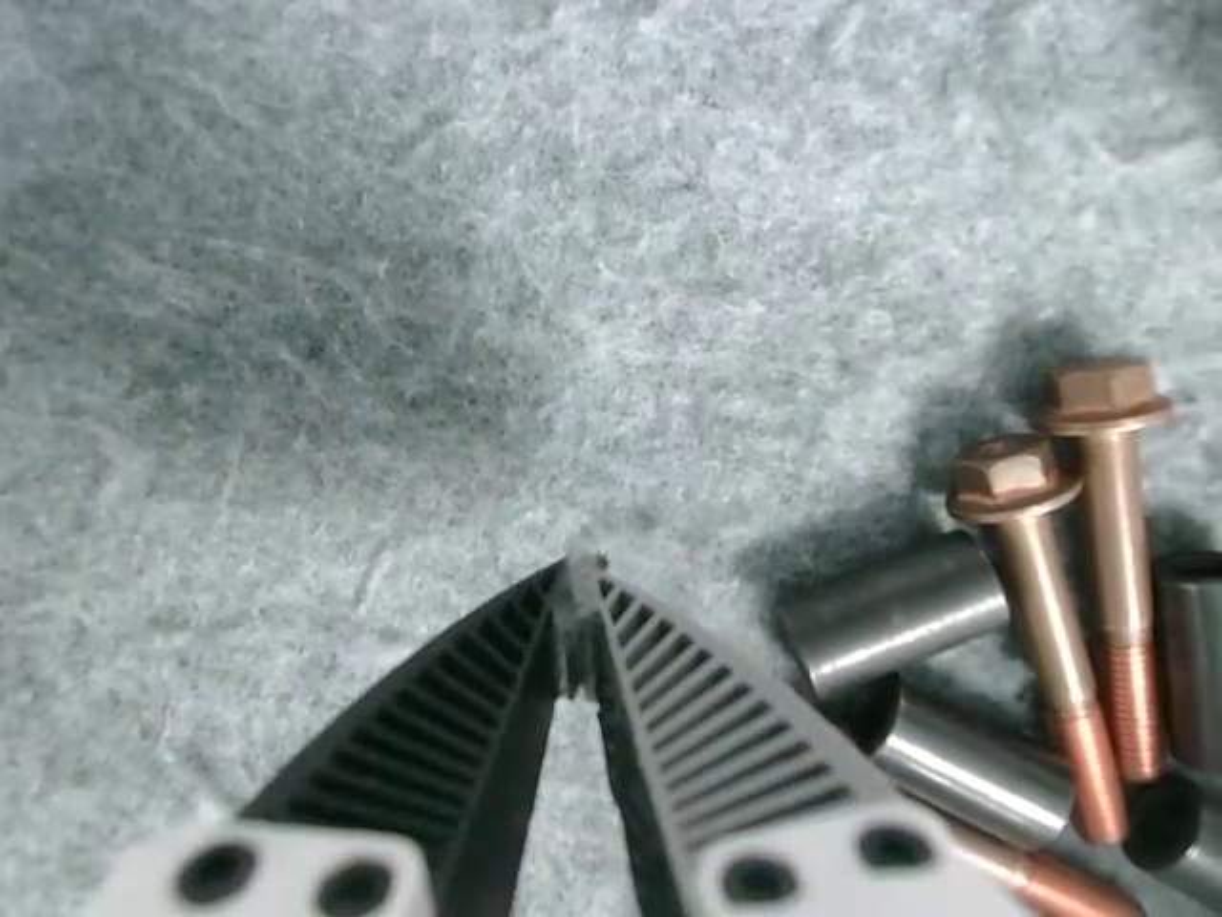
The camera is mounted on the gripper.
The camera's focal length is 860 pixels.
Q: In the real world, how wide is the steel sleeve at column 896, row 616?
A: 1.7 cm
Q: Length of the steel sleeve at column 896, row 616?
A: 3.5 cm
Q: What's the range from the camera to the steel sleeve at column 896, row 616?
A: 13.9 cm
